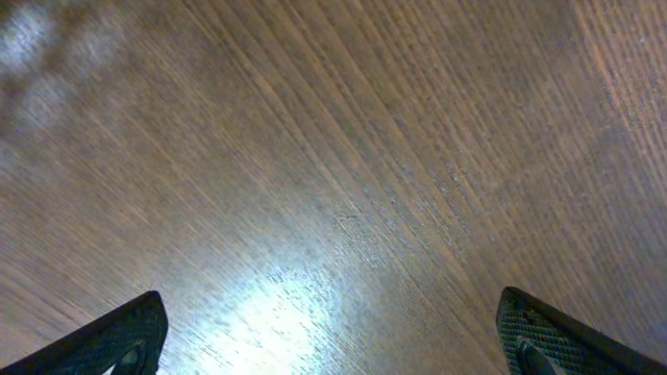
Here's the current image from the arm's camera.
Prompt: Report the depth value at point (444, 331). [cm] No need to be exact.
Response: 17

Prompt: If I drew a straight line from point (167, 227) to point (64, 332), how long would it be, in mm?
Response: 89

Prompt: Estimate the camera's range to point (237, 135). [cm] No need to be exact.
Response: 13

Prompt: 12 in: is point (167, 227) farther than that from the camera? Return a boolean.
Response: false

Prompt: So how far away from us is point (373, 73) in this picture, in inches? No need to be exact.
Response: 5

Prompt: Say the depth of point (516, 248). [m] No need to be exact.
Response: 0.15

